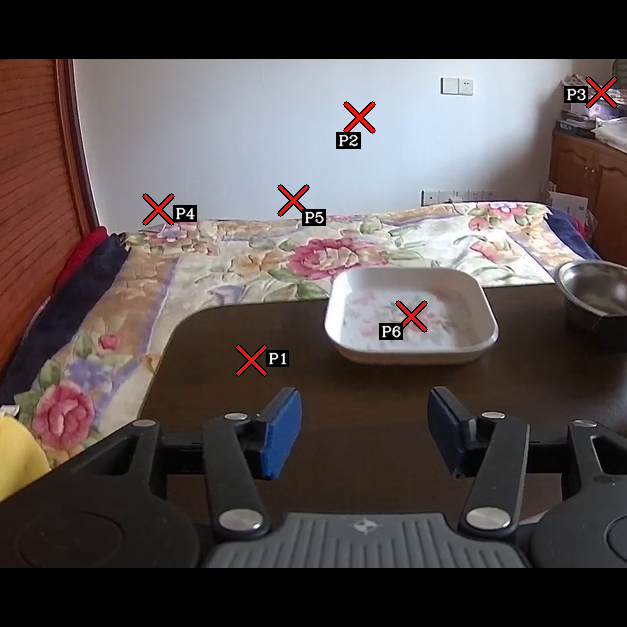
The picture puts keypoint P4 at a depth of 2047 mm.
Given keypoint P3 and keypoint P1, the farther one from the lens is keypoint P3.
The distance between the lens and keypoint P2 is 1857 mm.
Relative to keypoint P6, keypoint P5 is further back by 1678 mm.
